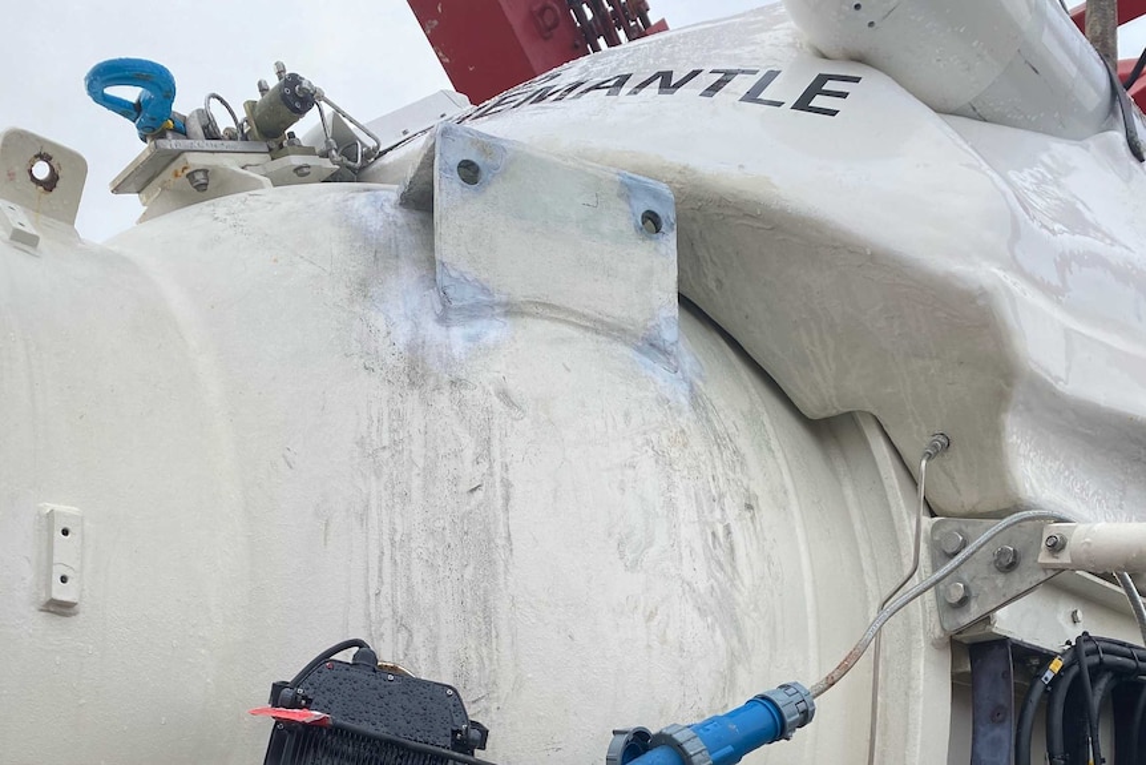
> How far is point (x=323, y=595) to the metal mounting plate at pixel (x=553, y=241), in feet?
I get 2.1 ft.
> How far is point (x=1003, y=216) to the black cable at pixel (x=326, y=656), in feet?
I get 4.1 ft.
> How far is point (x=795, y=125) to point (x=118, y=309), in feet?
I get 3.7 ft.
